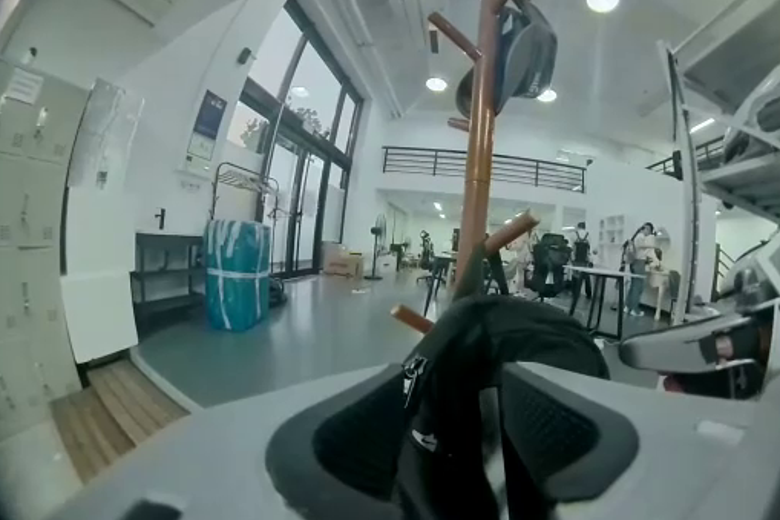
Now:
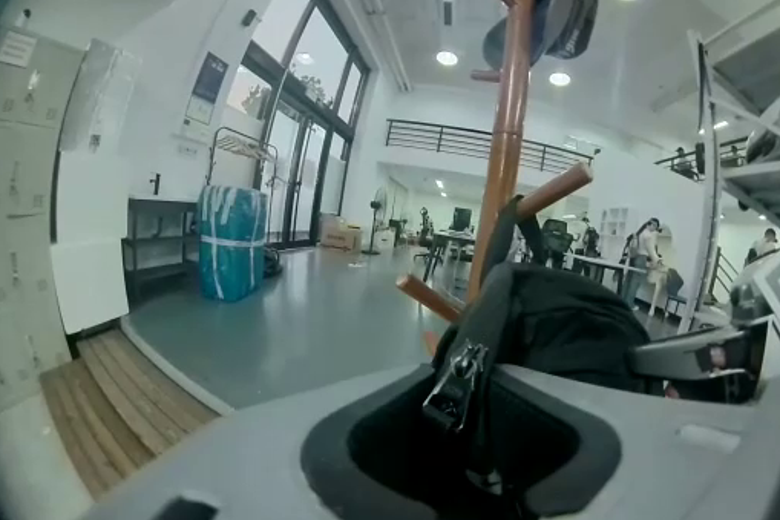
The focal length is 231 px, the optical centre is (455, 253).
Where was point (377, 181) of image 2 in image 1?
[377, 207]
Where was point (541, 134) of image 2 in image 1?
[533, 150]
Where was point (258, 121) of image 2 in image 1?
[257, 155]
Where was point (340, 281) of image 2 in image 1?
[344, 307]
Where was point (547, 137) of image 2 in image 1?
[539, 152]
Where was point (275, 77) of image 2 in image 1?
[272, 111]
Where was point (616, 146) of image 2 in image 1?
[608, 154]
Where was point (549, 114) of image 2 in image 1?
[540, 129]
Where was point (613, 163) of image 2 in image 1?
[606, 172]
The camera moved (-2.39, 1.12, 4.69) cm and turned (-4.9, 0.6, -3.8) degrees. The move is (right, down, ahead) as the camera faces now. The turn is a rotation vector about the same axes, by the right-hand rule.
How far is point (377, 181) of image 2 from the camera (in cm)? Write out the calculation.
Match in image 1: (377, 207)
Lens distortion: small
With the camera's turn undone = (377, 207) rotated by (4.9, -0.6, 3.8) degrees = (377, 181)
Shift in x = 377 - 377 = 0 px, too small to triangulate
Depth by eye: about 545.7 cm
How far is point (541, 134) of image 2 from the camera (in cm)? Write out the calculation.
Match in image 1: (533, 150)
Lens distortion: too large to triangulate
Depth by eye: about 523.9 cm
